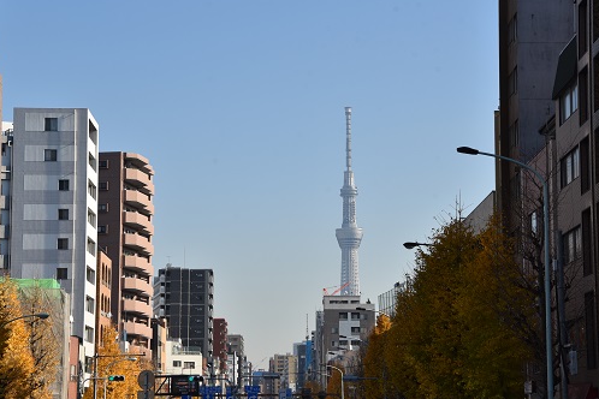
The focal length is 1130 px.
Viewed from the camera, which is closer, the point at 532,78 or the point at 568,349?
the point at 568,349

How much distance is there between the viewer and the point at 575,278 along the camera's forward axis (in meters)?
52.3

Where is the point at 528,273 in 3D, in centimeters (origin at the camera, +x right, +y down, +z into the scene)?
(1075, 347, 5268)

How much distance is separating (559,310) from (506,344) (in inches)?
496

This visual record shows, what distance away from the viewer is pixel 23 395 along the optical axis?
68.3m

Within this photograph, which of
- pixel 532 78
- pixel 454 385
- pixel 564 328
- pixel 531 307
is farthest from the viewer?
pixel 532 78

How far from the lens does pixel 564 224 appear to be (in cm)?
5414

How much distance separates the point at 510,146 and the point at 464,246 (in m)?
15.5

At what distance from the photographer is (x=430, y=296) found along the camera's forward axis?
55109 millimetres

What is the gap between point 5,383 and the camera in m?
67.4

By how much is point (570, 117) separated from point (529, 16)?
14.1 m

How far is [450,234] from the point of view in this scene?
55654 mm

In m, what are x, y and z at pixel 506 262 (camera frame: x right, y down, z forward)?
(8.34, 2.54, 45.16)

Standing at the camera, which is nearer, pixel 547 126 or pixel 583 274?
pixel 583 274

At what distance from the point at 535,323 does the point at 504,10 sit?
93.7 feet

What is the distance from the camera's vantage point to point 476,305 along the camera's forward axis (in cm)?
4790

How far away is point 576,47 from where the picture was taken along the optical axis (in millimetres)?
52686

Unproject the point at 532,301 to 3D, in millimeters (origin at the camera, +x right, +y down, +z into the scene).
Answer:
(9622, 4201, 46405)

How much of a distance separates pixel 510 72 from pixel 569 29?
4.70m

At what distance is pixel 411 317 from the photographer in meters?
58.9

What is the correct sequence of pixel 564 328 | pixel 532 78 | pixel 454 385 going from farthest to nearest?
1. pixel 532 78
2. pixel 454 385
3. pixel 564 328

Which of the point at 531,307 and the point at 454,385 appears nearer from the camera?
the point at 531,307

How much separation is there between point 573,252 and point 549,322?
18.7m
